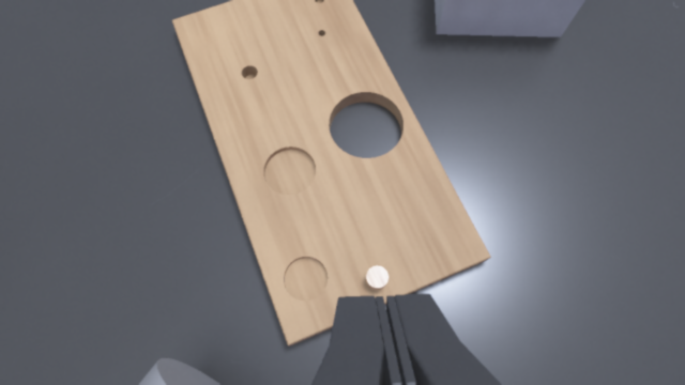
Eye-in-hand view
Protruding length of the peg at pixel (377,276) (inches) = 0.3 in
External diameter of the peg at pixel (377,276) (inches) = 0.4 in
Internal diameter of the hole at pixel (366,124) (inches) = 1.6 in
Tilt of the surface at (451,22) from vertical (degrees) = 0 degrees
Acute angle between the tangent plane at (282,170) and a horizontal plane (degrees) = 0 degrees
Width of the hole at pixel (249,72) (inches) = 0.4 in
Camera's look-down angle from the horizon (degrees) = 70 degrees
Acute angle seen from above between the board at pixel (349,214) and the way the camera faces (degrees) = 22 degrees
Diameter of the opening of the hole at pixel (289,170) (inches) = 1.1 in
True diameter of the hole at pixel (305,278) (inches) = 0.8 in
